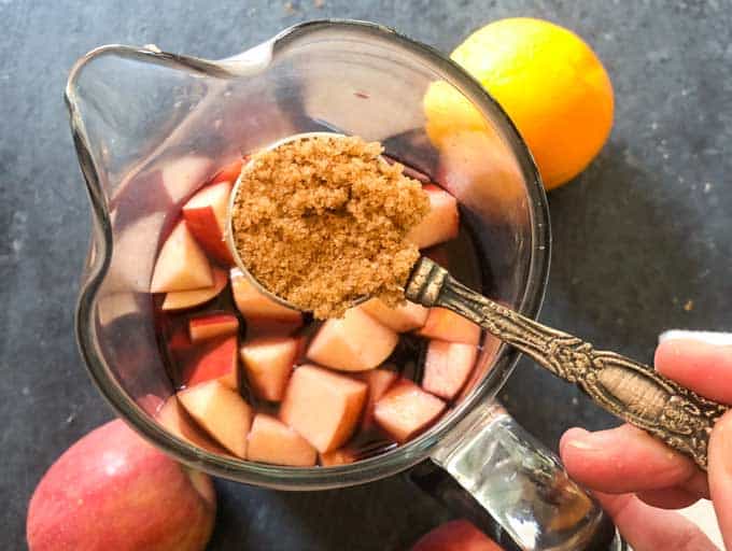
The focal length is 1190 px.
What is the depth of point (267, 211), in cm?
36.2
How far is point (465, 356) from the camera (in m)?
0.400
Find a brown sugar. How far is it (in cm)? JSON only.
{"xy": [328, 223], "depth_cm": 35.9}
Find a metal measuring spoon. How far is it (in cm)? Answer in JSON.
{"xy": [558, 352], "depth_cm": 34.6}
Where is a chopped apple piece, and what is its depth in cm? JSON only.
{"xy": [352, 342], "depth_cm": 40.0}
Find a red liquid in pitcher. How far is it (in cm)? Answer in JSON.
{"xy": [300, 356], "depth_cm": 40.8}
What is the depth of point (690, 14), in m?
0.477
